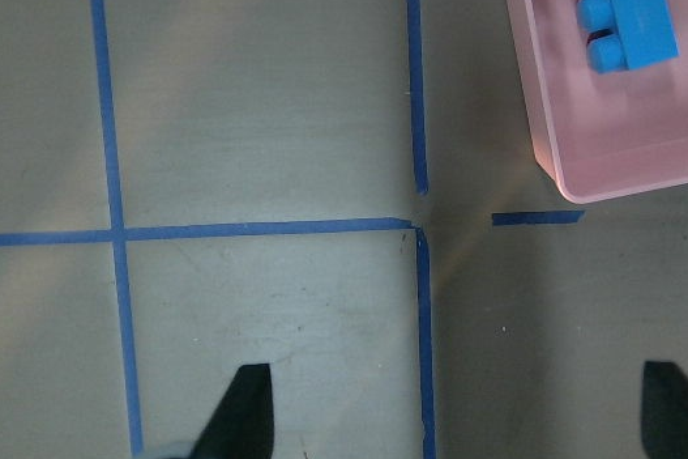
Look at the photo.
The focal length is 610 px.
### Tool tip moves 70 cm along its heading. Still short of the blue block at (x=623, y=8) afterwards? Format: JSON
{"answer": false}

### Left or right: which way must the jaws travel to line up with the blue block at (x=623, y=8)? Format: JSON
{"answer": "right"}

